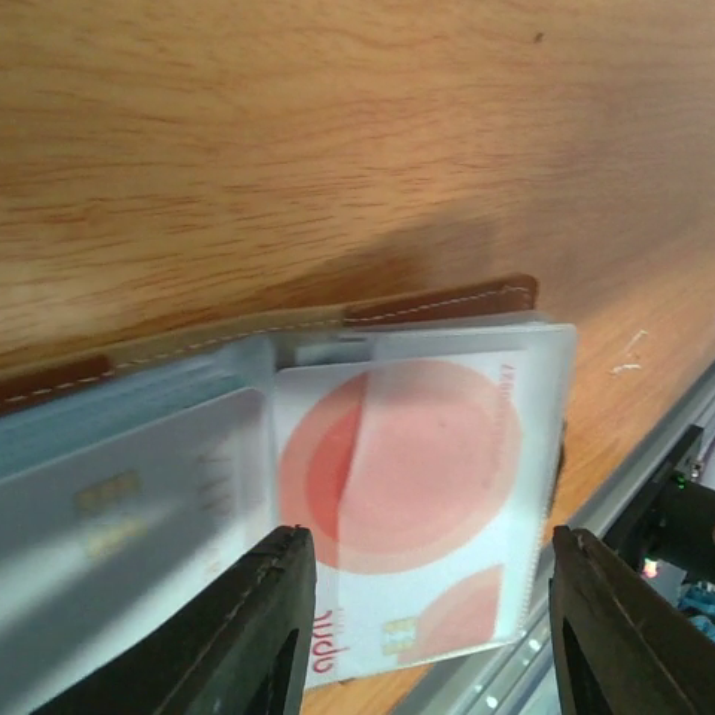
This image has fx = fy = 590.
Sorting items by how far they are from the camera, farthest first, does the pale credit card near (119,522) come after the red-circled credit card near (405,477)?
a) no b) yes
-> b
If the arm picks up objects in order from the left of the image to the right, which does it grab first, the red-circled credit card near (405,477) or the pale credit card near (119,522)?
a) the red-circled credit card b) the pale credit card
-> b
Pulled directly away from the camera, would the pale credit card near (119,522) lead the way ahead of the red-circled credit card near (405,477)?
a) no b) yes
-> a
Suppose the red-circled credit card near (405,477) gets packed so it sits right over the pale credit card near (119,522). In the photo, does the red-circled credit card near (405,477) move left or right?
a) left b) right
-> a
